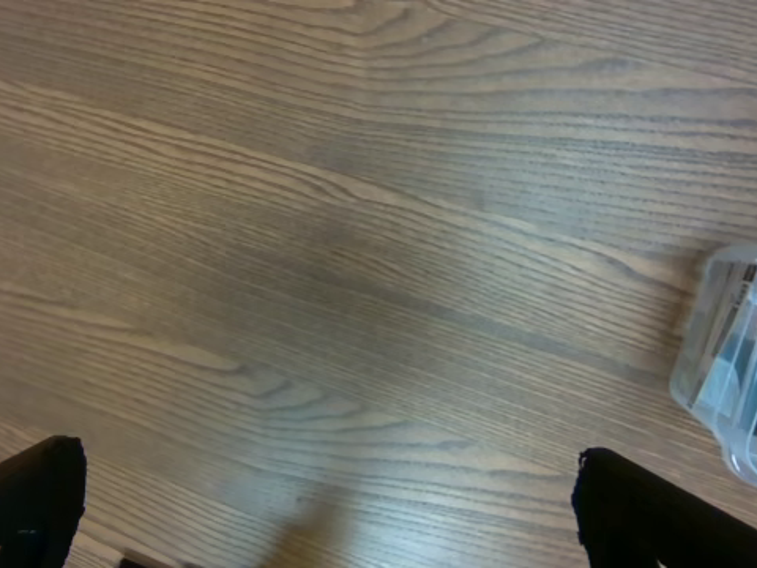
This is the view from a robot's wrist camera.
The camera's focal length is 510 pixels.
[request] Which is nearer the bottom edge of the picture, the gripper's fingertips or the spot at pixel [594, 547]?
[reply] the spot at pixel [594, 547]
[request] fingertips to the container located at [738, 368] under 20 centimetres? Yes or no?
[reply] no
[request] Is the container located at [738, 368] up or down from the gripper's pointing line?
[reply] down
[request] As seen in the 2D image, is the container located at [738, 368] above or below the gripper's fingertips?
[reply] above
